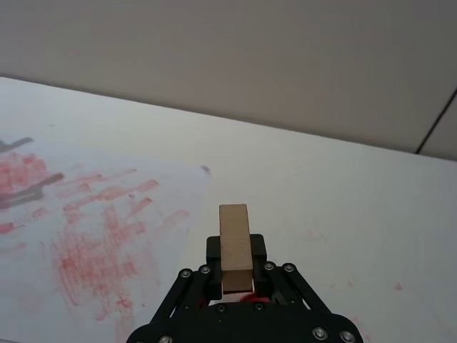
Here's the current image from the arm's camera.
The distance from the camera to the paper is 28 cm.
Lengthwise, the stamp comes in at around 5 cm.
For the stamp, the width is 2 cm.
